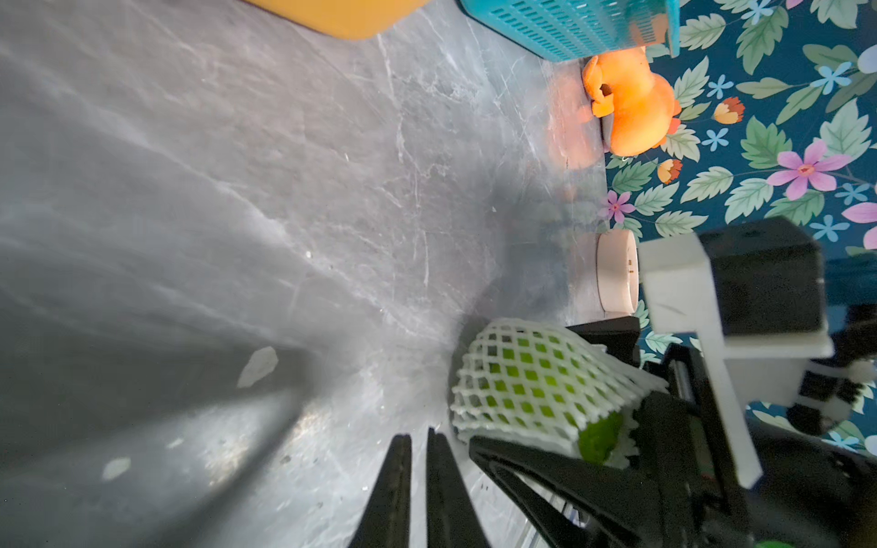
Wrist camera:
Q: How far left or right of the fingertips is the teal basket near (564,29) (mm)? No need to be exact. Tell me briefly.
A: About 108 mm right.
Q: how far is the teal basket near (564,29) off the gripper line vertically in the hand cam
Measure in mm. No need to be exact. Tell me briefly.
A: About 140 mm up.
Q: What depth does the camera see the teal basket near (564,29) at (mm)? No need to be exact. Tell me briefly.
A: 233 mm.
